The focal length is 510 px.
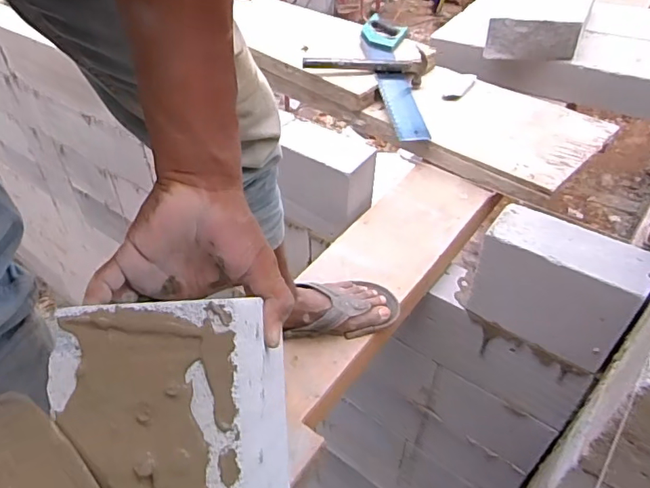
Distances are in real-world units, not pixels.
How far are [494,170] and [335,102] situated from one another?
0.42 m

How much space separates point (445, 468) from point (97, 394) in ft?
4.29

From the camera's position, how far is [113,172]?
1599mm

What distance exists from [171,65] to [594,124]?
3.496 feet

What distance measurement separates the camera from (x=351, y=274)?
3.061ft

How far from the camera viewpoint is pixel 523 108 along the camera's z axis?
48.58 inches

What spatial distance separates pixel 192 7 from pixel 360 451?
4.900ft

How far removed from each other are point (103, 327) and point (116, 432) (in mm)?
51

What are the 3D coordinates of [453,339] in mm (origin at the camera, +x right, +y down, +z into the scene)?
(255, 189, 1045)

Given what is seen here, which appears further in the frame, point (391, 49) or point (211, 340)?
point (391, 49)

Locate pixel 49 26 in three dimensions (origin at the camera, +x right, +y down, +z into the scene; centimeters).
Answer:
(-23.0, -18.2, 41.4)

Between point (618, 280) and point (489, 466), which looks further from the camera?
point (489, 466)

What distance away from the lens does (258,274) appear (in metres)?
0.34

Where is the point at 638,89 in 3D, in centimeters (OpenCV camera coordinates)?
(69.6, -34.3, 120.1)

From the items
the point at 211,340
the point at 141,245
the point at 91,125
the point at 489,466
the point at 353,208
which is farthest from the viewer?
the point at 91,125

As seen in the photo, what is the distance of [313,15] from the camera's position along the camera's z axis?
1.37 metres

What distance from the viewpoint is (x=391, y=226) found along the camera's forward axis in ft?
3.41

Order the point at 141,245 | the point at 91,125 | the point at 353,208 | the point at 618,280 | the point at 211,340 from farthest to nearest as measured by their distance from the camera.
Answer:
the point at 91,125 → the point at 353,208 → the point at 618,280 → the point at 141,245 → the point at 211,340

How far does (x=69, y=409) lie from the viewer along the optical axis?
0.25 metres

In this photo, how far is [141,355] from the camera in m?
0.25

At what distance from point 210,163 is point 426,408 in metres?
1.06

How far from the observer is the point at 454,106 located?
1.26 meters

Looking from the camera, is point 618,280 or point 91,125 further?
point 91,125
